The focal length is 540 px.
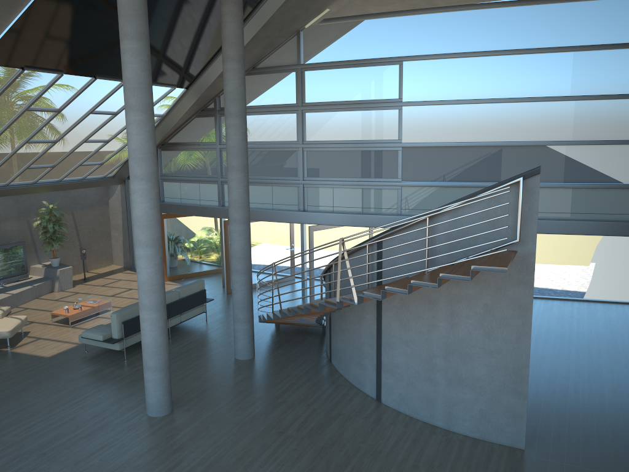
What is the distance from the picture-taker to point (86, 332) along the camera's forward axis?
10092 millimetres

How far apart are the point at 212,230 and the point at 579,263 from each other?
11.6 metres

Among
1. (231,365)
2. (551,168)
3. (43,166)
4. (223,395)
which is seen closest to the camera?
(223,395)

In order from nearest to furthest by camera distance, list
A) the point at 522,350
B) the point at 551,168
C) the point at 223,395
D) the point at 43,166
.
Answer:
the point at 522,350, the point at 223,395, the point at 551,168, the point at 43,166

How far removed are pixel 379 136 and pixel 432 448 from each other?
7.35 metres

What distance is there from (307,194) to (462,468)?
803 centimetres

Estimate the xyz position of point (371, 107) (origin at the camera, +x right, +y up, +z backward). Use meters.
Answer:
(1.31, 2.91, -12.39)

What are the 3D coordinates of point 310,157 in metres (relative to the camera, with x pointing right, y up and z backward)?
(-0.10, 1.90, -13.24)

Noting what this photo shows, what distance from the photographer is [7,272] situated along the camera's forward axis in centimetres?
1434

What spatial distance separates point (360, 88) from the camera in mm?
12437

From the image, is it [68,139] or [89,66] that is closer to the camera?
[89,66]

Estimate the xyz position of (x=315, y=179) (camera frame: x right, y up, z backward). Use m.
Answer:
(0.02, 1.38, -13.25)

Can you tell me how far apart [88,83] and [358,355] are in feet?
23.8

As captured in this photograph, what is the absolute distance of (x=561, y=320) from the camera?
12.0 metres

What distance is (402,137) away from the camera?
12.3 metres

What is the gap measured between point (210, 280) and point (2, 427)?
8.37 meters

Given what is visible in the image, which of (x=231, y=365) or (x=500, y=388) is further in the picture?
(x=231, y=365)

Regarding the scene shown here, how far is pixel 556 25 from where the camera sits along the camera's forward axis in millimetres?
10985

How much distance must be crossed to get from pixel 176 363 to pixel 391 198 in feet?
19.6

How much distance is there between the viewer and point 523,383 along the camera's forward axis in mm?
6904

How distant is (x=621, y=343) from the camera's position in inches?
418

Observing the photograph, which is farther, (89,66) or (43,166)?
(43,166)

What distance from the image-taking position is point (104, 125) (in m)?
12.6
